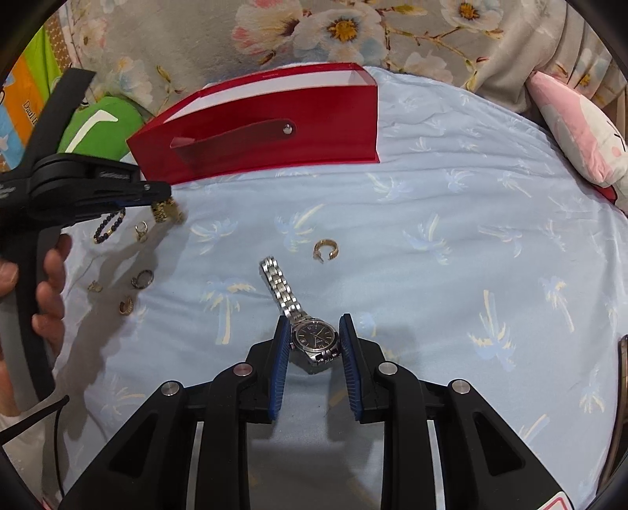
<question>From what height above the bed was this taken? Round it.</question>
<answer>About 13 cm</answer>
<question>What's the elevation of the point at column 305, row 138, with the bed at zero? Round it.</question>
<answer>About 3 cm</answer>
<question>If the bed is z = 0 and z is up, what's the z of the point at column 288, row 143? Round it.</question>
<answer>About 3 cm</answer>
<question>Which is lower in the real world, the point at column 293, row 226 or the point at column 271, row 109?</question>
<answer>The point at column 293, row 226</answer>
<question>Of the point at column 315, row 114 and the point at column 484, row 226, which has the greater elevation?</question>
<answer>The point at column 315, row 114</answer>
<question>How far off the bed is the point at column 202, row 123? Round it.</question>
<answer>About 7 cm</answer>
